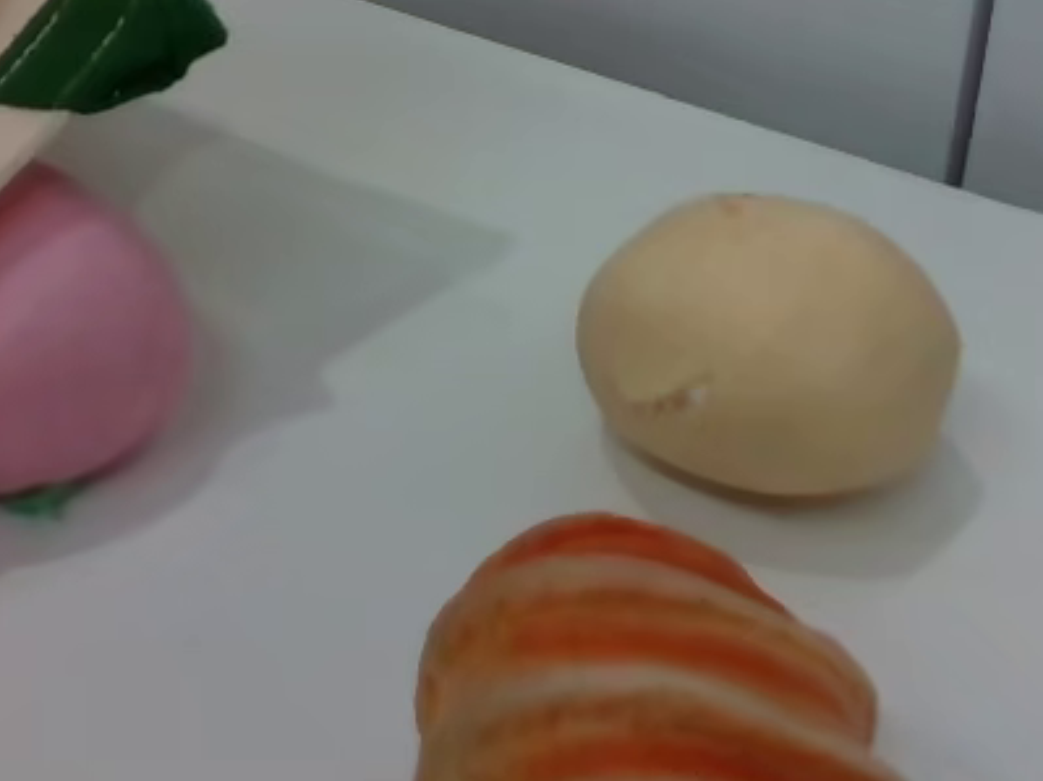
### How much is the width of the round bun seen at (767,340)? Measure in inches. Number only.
2.5

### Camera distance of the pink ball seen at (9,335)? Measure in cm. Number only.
26.7

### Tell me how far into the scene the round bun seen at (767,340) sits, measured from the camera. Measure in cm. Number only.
26.2

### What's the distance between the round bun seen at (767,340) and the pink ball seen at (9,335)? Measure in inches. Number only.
5.0

